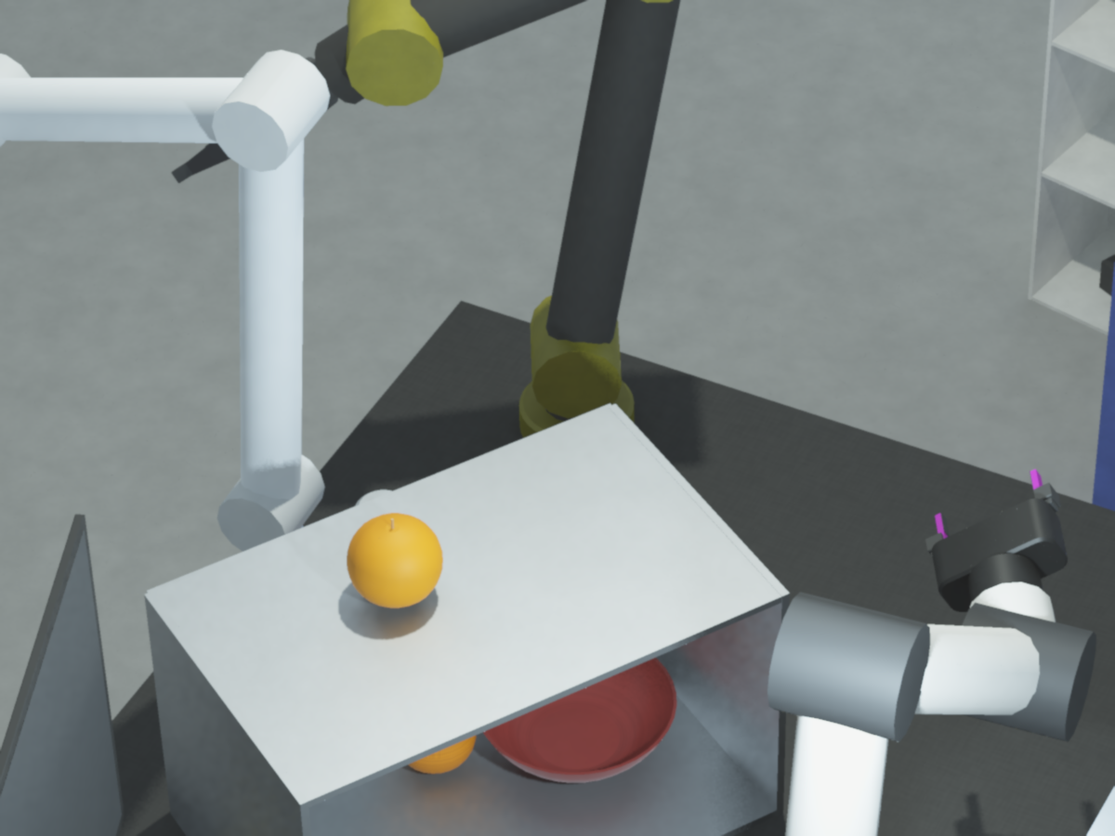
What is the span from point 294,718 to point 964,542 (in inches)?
23.67

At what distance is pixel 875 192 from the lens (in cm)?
555.3

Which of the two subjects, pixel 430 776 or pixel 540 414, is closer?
pixel 430 776

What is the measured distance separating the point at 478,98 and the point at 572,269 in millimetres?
1846

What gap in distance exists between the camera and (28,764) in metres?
3.137

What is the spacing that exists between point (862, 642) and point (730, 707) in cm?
58.1

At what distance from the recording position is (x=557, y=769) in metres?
3.710

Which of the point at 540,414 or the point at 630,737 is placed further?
the point at 540,414

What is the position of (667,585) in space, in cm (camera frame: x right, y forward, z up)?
(9.6, 350.7, -14.6)

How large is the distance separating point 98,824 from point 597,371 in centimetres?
80.8

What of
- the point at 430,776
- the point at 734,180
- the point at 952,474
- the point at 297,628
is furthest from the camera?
the point at 734,180

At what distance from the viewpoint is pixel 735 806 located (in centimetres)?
367.8

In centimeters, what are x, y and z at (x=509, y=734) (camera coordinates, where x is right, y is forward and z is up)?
(-4.4, 373.3, -29.3)

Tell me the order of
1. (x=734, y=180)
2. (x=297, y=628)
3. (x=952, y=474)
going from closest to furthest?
(x=297, y=628), (x=952, y=474), (x=734, y=180)

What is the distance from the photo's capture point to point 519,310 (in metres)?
5.378

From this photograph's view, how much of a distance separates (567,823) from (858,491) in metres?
0.534

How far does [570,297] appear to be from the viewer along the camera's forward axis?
393.7cm

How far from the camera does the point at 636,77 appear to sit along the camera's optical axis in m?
3.753

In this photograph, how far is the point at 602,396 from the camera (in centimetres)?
399.5

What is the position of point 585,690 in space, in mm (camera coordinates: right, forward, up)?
(27, 3779, -256)

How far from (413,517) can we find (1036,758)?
66.2cm

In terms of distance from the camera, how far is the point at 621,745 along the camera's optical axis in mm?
3732
